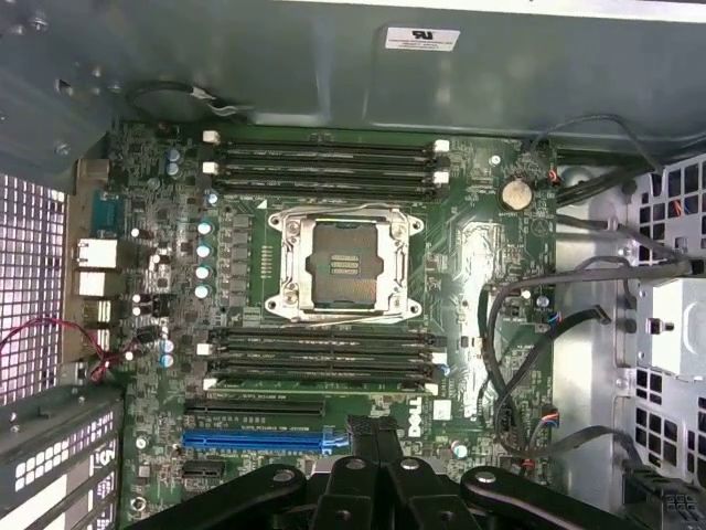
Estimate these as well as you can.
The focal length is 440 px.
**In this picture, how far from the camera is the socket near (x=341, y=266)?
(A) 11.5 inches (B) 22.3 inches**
(A)

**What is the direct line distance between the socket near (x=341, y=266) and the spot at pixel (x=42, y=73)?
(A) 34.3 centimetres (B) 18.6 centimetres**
(B)

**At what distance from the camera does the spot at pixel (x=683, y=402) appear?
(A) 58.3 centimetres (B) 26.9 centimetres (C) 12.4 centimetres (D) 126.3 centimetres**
(B)

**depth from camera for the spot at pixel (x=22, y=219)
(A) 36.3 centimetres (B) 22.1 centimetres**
(B)

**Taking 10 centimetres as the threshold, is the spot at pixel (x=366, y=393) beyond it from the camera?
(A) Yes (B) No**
(A)

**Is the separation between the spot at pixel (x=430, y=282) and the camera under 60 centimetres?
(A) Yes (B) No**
(A)

